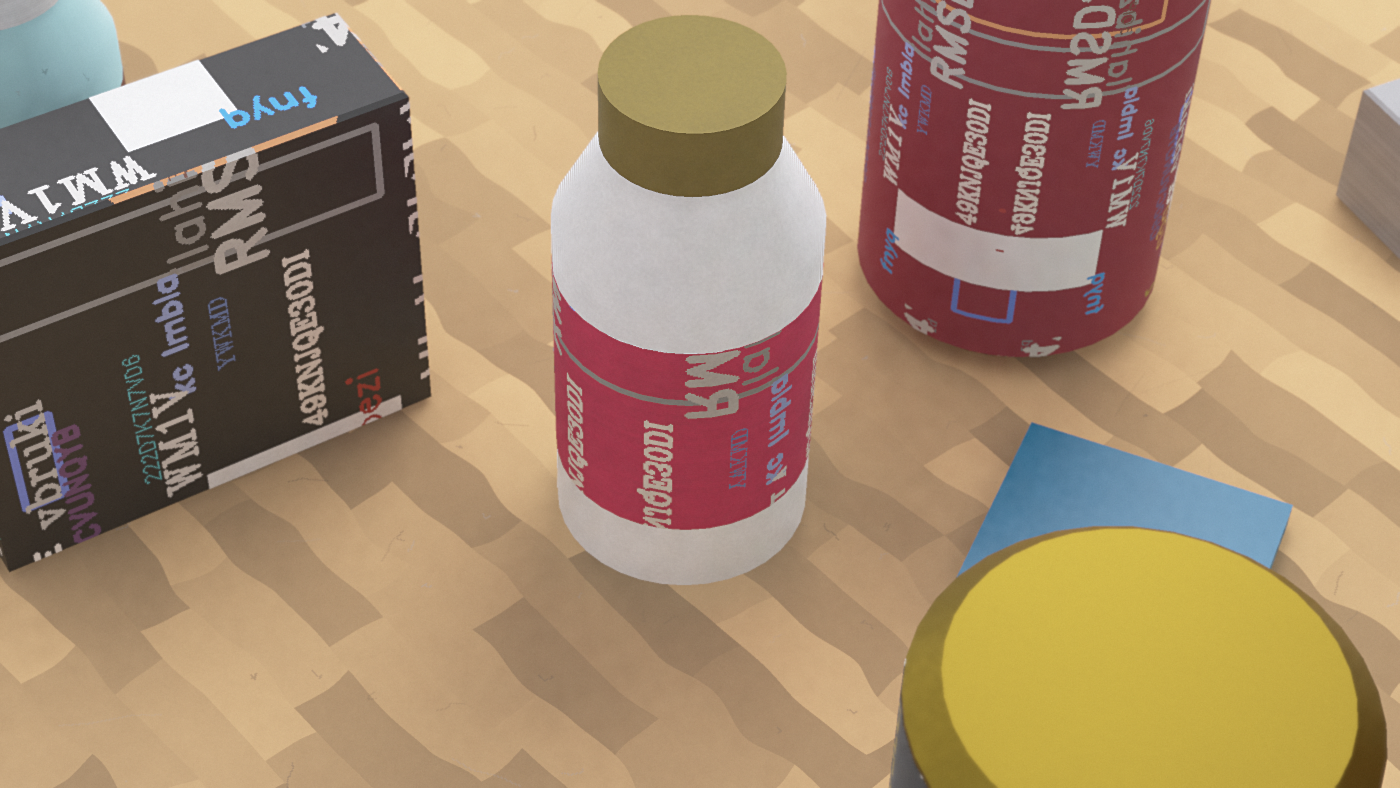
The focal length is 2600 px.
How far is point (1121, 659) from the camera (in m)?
0.285
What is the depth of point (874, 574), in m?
0.469
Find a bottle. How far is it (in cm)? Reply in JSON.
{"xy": [686, 308], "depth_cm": 41.7}
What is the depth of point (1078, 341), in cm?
50.0
